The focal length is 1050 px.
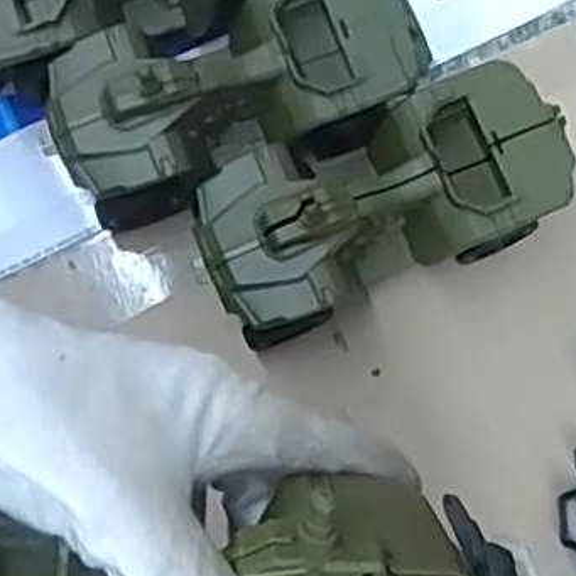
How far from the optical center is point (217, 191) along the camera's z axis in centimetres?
48.4

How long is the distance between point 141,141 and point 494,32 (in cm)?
21.2

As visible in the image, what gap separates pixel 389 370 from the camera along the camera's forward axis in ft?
1.743

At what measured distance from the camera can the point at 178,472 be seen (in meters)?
0.284

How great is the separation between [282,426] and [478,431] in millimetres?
235

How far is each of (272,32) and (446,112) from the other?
92 millimetres

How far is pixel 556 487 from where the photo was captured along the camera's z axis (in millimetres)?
518

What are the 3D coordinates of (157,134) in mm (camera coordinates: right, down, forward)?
(-60, -71, 486)

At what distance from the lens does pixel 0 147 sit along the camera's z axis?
1.815ft

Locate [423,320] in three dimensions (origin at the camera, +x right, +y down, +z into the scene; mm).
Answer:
(69, 16, 535)

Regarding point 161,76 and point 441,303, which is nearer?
point 161,76

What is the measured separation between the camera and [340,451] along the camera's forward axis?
325 millimetres

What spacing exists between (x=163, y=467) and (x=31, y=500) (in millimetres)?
34

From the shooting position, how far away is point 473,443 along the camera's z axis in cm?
52.8

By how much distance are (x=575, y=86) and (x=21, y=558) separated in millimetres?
379

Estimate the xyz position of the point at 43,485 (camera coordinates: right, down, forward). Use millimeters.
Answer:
(-62, 50, 270)

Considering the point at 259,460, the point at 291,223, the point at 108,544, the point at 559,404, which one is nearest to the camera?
the point at 108,544

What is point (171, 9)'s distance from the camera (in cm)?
54.1

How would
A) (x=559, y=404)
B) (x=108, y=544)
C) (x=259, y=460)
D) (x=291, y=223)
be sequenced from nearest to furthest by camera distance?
(x=108, y=544), (x=259, y=460), (x=291, y=223), (x=559, y=404)

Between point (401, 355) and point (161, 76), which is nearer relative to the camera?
point (161, 76)

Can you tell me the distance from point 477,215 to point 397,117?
6.1 centimetres

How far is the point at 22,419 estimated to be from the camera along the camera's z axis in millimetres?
276

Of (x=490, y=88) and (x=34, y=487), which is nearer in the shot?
(x=34, y=487)
